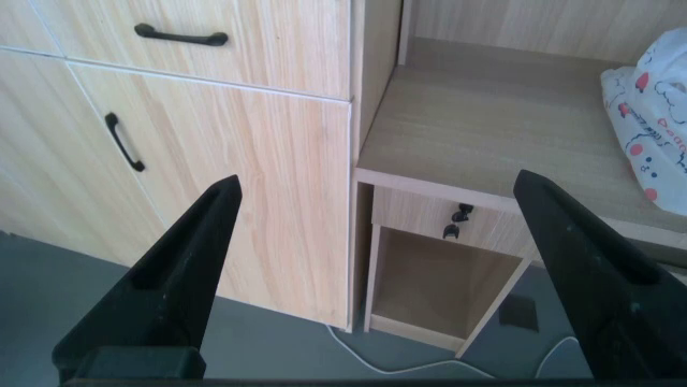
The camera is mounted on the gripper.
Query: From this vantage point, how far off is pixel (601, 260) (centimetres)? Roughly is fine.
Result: 9 cm or so.
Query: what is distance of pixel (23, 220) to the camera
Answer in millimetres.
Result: Around 1002 mm.
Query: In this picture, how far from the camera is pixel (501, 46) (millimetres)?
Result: It's roughly 700 mm from the lens.
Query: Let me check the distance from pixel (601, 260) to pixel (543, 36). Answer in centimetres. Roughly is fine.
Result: 75 cm
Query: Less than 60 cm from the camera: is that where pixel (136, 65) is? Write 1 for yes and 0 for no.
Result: 1
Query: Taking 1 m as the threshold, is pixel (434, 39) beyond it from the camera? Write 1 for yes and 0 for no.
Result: 0
